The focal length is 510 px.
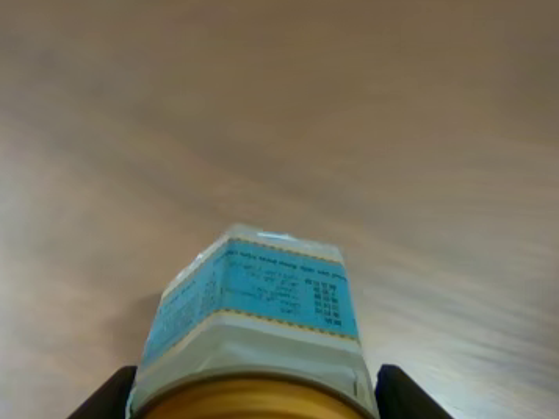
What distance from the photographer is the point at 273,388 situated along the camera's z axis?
0.225 ft

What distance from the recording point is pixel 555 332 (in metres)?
0.223

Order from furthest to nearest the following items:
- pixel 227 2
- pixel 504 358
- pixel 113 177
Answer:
pixel 504 358, pixel 113 177, pixel 227 2

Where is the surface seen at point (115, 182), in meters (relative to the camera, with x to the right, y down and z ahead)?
(-0.068, -0.011, 0.207)

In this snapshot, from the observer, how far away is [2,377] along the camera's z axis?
0.237m

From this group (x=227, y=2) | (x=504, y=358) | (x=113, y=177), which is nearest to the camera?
(x=227, y=2)

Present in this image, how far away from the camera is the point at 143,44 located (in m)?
0.190

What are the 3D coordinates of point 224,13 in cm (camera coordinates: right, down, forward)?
(-2.0, -7.2, 18.7)

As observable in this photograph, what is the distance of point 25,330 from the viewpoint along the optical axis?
0.229 meters

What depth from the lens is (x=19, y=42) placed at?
0.191 m

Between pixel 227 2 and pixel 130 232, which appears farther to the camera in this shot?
pixel 130 232

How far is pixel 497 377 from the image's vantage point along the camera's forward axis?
23.0 cm

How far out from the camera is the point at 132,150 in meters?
0.203

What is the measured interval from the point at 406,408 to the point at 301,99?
5.51 inches

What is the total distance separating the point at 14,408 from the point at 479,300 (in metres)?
0.224

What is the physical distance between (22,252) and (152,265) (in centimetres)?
5.7

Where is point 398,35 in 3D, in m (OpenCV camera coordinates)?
(0.043, -0.064, 0.188)

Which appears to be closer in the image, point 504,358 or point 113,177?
point 113,177

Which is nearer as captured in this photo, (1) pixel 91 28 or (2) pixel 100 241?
(1) pixel 91 28

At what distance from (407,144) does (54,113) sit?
0.459ft

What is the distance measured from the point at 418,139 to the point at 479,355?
0.102m

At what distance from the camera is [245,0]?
7.29 inches
